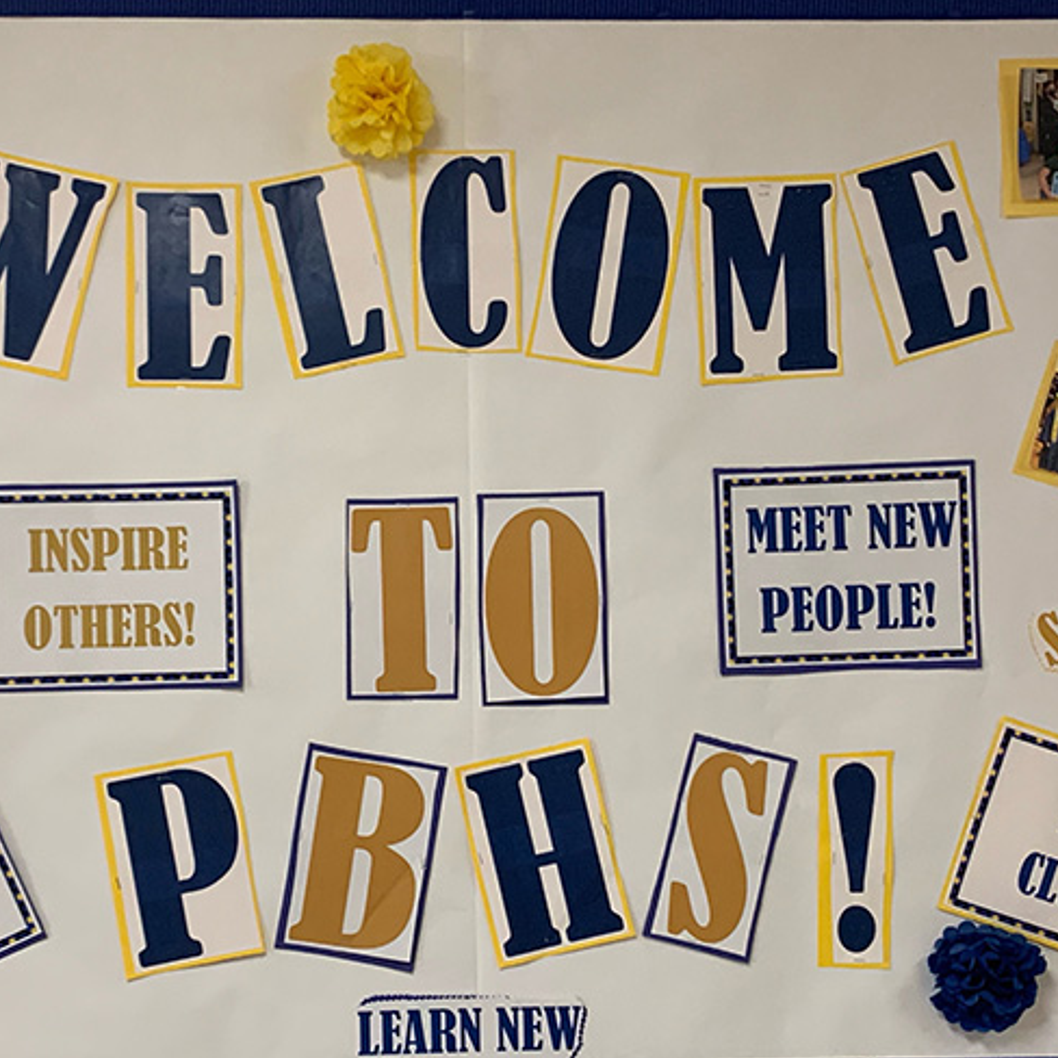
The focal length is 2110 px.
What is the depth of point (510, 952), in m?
2.282
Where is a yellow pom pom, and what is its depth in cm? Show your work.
Location: (378, 102)
Edges: (367, 46), (389, 157)
Apparent span = sqrt((389 - 367)**2 + (157 - 46)**2) = 113 px
Physical span ~ 11.9 cm
Distance = focal length * physical span / apparent span = 2110 * 11.9 / 113 = 222.2 cm
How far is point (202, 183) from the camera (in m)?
2.275
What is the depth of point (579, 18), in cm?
228.5
